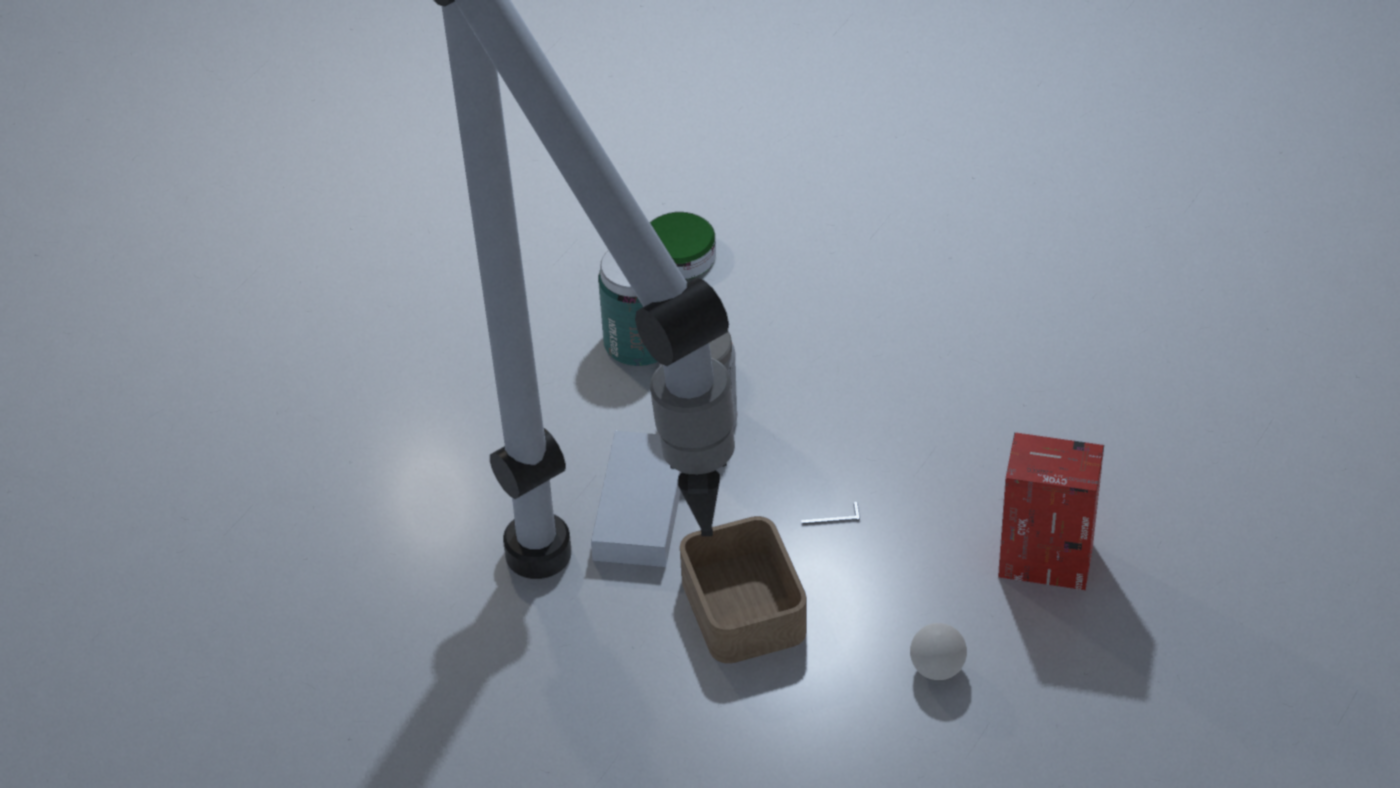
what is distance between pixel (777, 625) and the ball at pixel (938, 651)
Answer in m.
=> 0.16 m.
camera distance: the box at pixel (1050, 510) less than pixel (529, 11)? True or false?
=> True.
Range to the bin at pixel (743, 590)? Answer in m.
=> 2.83 m.
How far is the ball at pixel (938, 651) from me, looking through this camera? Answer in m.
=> 2.71 m.
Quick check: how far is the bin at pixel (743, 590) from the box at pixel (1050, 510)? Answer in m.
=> 0.33 m.
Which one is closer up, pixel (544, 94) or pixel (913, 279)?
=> Pixel (544, 94).
